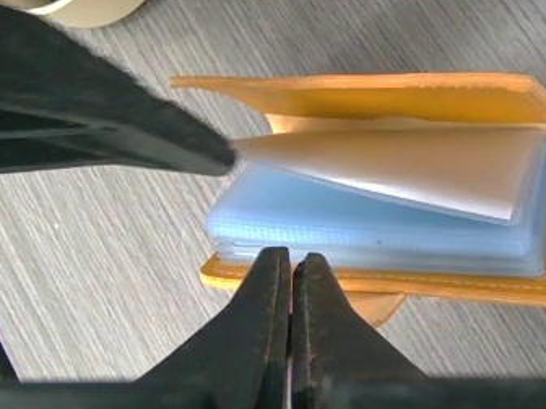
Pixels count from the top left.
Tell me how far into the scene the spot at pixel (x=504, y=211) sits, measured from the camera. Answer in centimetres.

17.5cm.

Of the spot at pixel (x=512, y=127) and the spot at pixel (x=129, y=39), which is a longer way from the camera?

The spot at pixel (x=129, y=39).

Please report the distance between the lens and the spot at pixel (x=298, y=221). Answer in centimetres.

19.6cm.

